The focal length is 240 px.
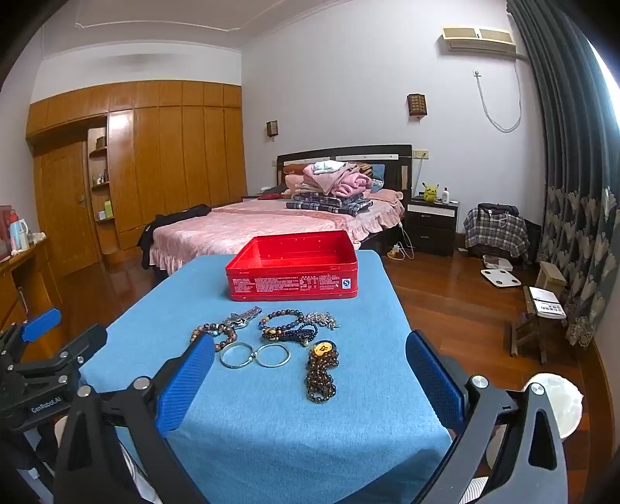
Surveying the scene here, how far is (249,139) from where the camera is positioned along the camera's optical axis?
3547 millimetres

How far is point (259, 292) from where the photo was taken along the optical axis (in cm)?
43.4

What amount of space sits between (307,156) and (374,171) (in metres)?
1.05

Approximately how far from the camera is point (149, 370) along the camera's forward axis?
10.19 inches

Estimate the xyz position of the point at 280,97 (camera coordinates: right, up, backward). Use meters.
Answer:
(-0.434, 2.474, -2.877)

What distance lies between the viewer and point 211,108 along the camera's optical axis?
9.745 ft

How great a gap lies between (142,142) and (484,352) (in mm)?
3995

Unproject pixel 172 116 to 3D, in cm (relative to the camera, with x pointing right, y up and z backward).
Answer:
(-199.2, 214.3, -253.1)

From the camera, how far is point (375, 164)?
2381 mm

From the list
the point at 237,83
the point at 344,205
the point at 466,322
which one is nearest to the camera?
the point at 466,322

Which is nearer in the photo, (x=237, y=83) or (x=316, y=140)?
(x=316, y=140)

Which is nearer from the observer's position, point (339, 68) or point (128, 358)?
point (128, 358)

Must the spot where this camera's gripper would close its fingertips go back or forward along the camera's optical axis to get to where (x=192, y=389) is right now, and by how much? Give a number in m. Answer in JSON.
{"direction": "back", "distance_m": 0.052}

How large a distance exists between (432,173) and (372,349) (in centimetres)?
240.3

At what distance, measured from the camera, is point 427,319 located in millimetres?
1147

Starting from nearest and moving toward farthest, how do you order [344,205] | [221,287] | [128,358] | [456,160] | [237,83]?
[128,358] < [221,287] < [344,205] < [456,160] < [237,83]

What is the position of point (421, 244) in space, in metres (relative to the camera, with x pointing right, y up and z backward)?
(1.028, 0.192, -2.037)

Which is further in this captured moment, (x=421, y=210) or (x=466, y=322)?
(x=421, y=210)

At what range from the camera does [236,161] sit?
11.977 feet

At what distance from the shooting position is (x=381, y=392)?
22.9 centimetres

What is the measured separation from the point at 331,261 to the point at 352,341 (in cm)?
31.0

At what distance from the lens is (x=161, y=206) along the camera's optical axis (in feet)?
9.22

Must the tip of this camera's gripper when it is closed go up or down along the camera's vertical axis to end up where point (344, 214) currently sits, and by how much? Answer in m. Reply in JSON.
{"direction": "up", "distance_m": 0.371}

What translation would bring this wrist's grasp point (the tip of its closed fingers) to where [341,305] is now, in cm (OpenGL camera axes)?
(5.5, -3.4, -28.2)

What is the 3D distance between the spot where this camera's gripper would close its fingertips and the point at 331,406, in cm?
14.7

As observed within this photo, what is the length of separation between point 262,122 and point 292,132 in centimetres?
69.2

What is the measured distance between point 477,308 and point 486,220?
3.243 feet
